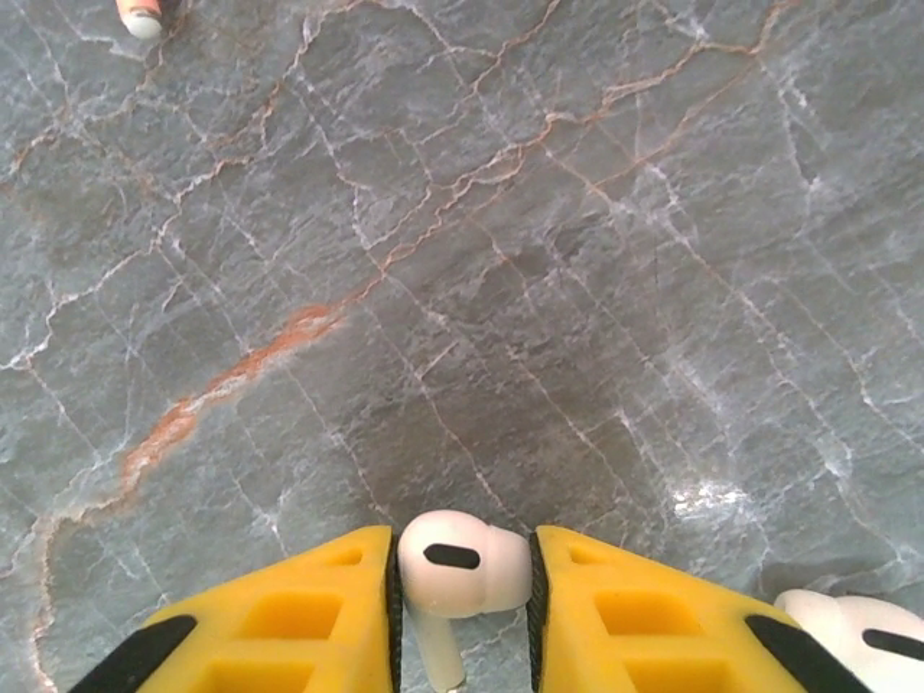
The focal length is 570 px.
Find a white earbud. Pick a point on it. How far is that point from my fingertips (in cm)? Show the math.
Where the fingertips would meet: pixel (470, 554), depth: about 9.3 cm
White earbud: pixel (458, 555), depth: about 8.6 cm
Ahead = object depth - fingertip depth = 8.6 - 9.3 = -0.7 cm
Right of the fingertips: about -0.2 cm
Down from the fingertips: about -0.3 cm
Distance = sqrt(ahead^2 + right^2 + down^2) = sqrt((-0.7)^2 + (-0.2)^2 + (-0.3)^2) = 0.8 cm
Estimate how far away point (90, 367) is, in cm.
10.6
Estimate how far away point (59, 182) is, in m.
0.103
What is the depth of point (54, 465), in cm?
10.9
